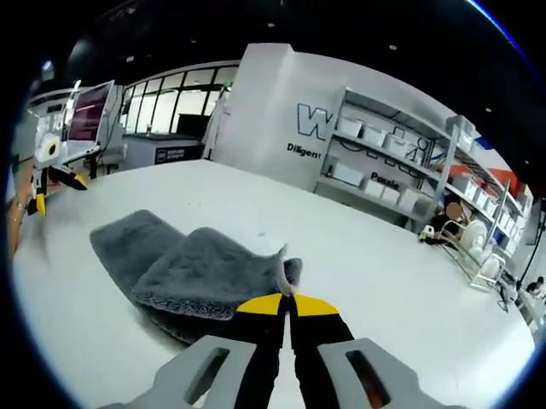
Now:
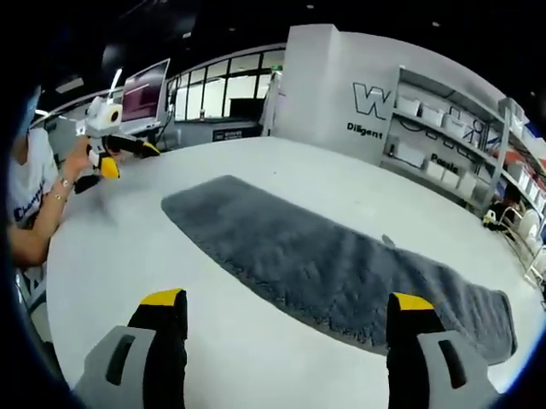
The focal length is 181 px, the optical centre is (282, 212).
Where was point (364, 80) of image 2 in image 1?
[309, 101]
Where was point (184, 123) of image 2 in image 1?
[131, 138]
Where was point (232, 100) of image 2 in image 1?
[181, 115]
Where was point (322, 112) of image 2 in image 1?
[263, 133]
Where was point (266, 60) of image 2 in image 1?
[219, 75]
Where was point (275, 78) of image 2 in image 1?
[222, 97]
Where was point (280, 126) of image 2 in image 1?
[221, 146]
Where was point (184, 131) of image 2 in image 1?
[130, 146]
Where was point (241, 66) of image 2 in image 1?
[195, 79]
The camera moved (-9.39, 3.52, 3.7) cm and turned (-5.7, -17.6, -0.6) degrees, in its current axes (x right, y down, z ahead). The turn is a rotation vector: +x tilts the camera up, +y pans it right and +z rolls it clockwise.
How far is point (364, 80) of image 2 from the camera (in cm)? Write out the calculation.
Match in image 1: (309, 101)
Lens distortion: too large to triangulate
Depth ≈ 181.8 cm
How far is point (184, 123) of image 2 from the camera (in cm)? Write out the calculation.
Match in image 1: (131, 138)
Lens distortion: too large to triangulate
Depth ≈ 212.9 cm
